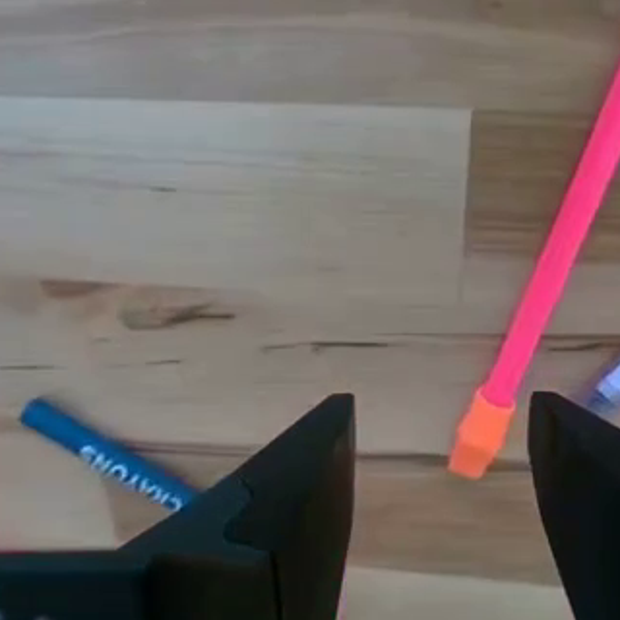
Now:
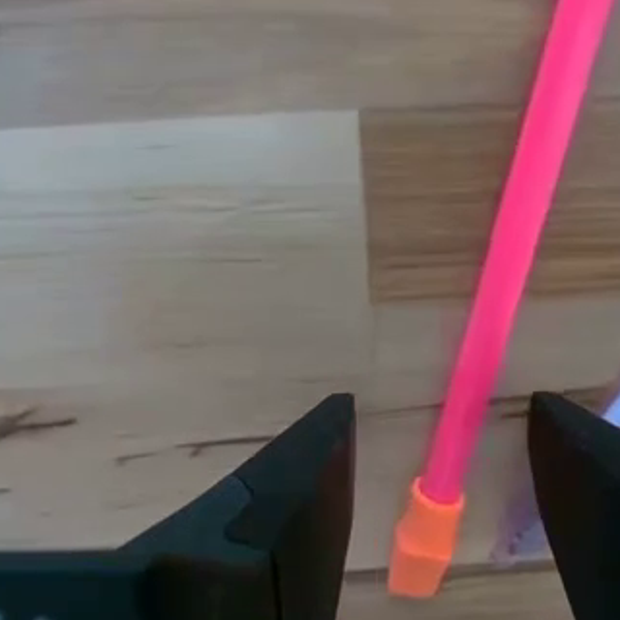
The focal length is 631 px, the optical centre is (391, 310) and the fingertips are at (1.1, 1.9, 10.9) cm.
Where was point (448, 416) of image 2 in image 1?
[509, 345]
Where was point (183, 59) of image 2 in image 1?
[351, 63]
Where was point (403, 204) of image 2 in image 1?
[497, 183]
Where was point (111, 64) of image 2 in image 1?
[300, 63]
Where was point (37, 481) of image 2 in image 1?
[205, 357]
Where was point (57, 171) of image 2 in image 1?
[252, 135]
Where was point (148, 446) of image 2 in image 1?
[289, 340]
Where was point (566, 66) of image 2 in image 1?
out of view
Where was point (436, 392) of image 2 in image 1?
[503, 325]
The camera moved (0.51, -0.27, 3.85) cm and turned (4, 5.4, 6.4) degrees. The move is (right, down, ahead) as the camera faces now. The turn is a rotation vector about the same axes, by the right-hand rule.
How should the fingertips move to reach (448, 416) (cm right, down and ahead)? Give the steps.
In image 1: (509, 345)
Lens distortion: small
With the camera's turn undone = (509, 345) rotated by (-4, -5.4, -6.4) degrees = (454, 379)
Disparity in y = 379 − 416 = -37 px
Pixels from centre = 379 − 310 = 69 px
Depth = (focal length × move down − pixels from centre × move ahead) ÷ disparity = (631 × (-0.27) − 69 × 3.85) ÷ (-37) = (-170.37 − 265.65) ÷ (-37) = -436.02 ÷ (-37) = 11.8 cm
Right of the camera = (x − centre x) × depth ÷ focal length = (448 − 391) × 11.8 ÷ 631 = 1.1 cm
Down from the camera = (y − centre y) × depth ÷ focal length = (416 − 310) × 11.8 ÷ 631 = 2.0 cm
Offset = (right, down, depth) − fingertips = (1.1, 2.0, 11.8) − (1.1, 1.9, 10.9) = (0.0, 0.1, 0.9) cm
Between the fingers? maybe
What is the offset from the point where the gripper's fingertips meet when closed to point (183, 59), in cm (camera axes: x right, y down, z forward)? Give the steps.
In image 1: (351, 63)
Lens distortion: small
With the camera's turn undone = (351, 63) rotated by (-4, -5.4, -6.4) degrees = (268, 119)
Disparity in x = 268 − 183 = 85 px
Pixels from centre = 268 − 391 = -123 px
Depth = (focal length × move right − pixels from centre × move ahead) ÷ disparity = (631 × 0.51 − (-123) × 3.85) ÷ 85 = (321.81 − (-473.55)) ÷ 85 = 795.36 ÷ 85 = 9.4 cm
Right of the camera = (x − centre x) × depth ÷ focal length = (183 − 391) × 9.4 ÷ 631 = -3.1 cm
Down from the camera = (y − centre y) × depth ÷ focal length = (59 − 310) × 9.4 ÷ 631 = -3.7 cm
Offset = (right, down, depth) − fingertips = (-3.1, -3.7, 9.4) − (1.1, 1.9, 10.9) = (-4.2, -5.6, -1.5) cm
Between the fingers? no
